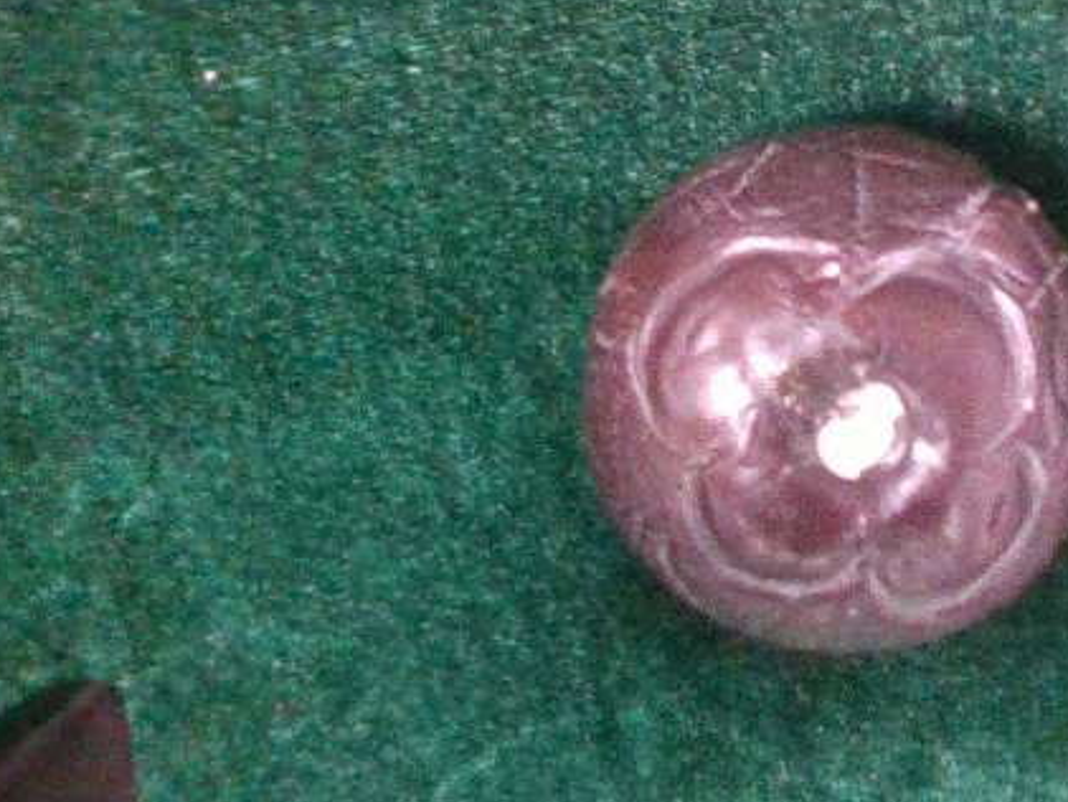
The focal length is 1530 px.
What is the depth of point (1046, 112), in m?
0.198
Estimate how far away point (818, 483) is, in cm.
15.5
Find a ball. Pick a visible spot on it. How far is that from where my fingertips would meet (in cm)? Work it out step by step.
Where the fingertips would meet: at (734, 780), depth ≈ 12.4 cm
Ball: at (848, 394), depth ≈ 15.2 cm
Ahead = object depth − fingertip depth = 15.2 − 12.4 = 2.8 cm
Right of the fingertips ≈ 1.2 cm
Down from the fingertips ≈ -3.1 cm
Straight-line distance = √(ahead² + right² + down²) = √(2.8² + 1.2² + (-3.1)²) = 4.3 cm
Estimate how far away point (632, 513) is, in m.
0.166
